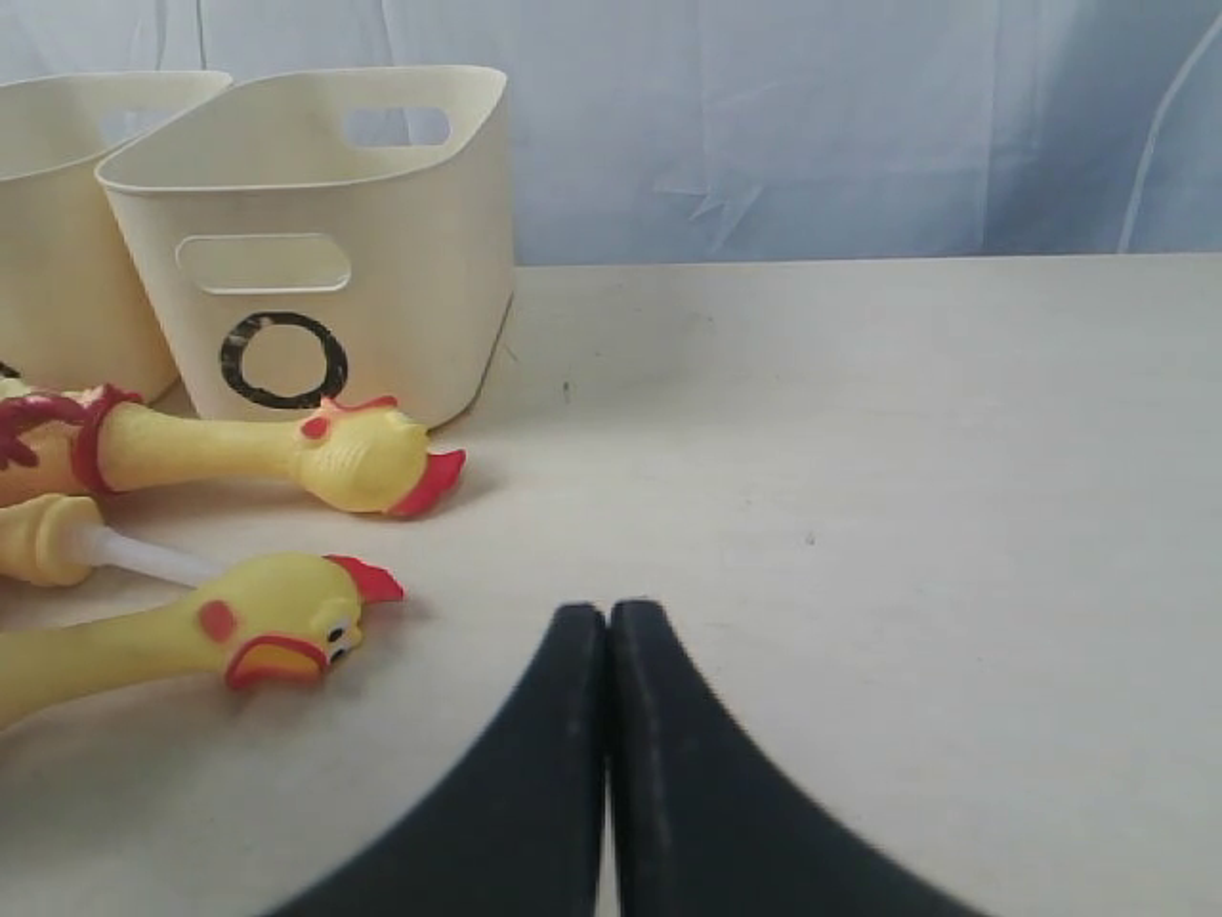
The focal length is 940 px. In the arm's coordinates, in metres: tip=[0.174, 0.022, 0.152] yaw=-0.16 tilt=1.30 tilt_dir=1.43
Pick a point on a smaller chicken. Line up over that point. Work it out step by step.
Smaller chicken: pixel (281, 616)
Spot straight below the gripper: below the picture
Offset right in the picture ≈ -0.122 m
Offset up in the picture ≈ 0.156 m
Picture right, in the arm's axes = (cos(yaw), sin(yaw)) = (cos(-0.16), sin(-0.16)) = (0.987, -0.159)
Picture up, in the arm's axes = (-sin(yaw), cos(yaw)) = (0.159, 0.987)
Move = offset right × picture right + offset up × picture up = -0.122 × (0.987, -0.159) + 0.156 × (0.159, 0.987) = (-0.096, 0.173) m
Target = tip + move = (0.174, 0.022) + (-0.096, 0.173) = (0.078, 0.195) m
Distance to move = √((-0.096)² + 0.173²) = 0.198 m
Lined up before the move (within 0.02 m)? 0.198 ≥ 0.02, so no
